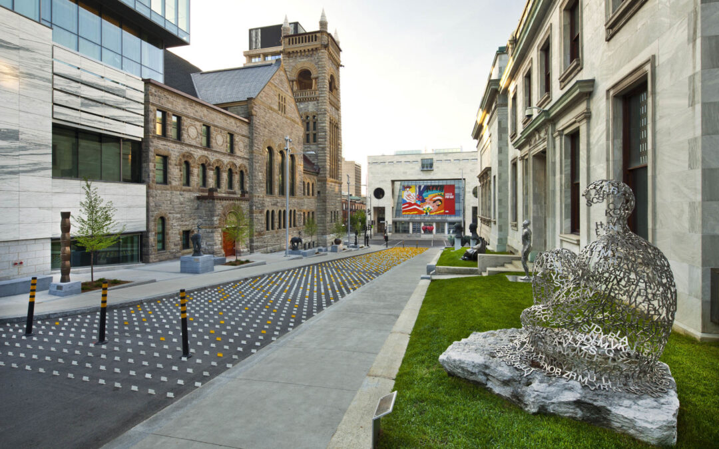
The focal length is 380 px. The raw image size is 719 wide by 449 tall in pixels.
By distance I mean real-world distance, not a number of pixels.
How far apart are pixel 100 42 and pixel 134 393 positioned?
81.6 feet

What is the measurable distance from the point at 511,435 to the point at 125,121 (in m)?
26.4

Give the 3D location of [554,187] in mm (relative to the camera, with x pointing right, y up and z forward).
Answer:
(6937, 1324, 13492)

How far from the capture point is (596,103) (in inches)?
400

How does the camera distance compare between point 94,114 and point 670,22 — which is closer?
point 670,22

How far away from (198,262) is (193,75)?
96.7 ft

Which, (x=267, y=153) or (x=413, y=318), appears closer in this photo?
(x=413, y=318)

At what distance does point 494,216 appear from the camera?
26562 mm

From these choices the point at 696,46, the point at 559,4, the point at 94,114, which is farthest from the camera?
the point at 94,114

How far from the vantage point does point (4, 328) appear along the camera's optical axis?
9852mm

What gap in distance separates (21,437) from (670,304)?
784 cm

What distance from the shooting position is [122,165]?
2369cm

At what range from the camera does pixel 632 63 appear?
8.21 m

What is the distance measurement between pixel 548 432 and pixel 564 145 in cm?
1121

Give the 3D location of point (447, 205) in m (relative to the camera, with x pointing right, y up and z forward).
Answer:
(18.24, 3.99, 78.56)

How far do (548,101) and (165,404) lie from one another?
15.6 meters

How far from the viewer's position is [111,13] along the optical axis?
23969 mm

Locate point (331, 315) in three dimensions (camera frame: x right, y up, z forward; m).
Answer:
(-0.79, -2.56, 10.65)

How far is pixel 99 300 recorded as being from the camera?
43.0 feet

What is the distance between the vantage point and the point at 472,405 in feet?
15.4

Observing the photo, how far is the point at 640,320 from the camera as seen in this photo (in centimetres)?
438

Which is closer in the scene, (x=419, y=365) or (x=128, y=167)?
(x=419, y=365)

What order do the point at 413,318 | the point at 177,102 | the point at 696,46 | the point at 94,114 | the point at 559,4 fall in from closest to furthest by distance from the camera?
the point at 696,46, the point at 413,318, the point at 559,4, the point at 94,114, the point at 177,102
